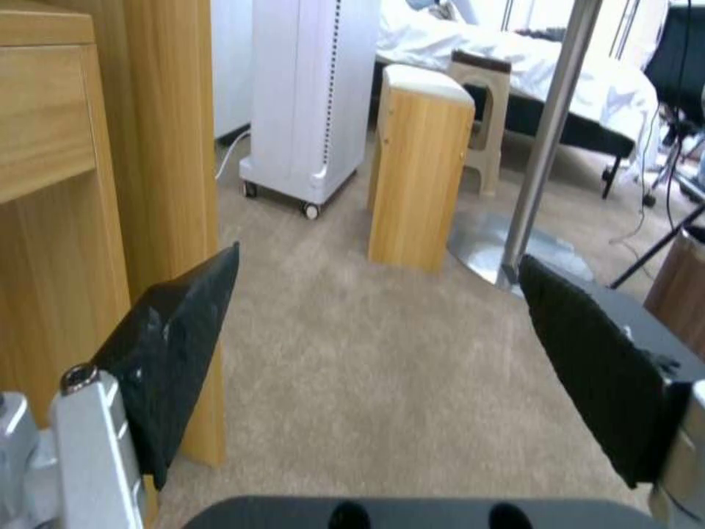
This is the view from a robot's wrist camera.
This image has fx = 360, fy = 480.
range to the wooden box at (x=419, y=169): 97 centimetres
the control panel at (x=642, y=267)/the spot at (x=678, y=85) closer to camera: control panel not visible
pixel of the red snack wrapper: not found
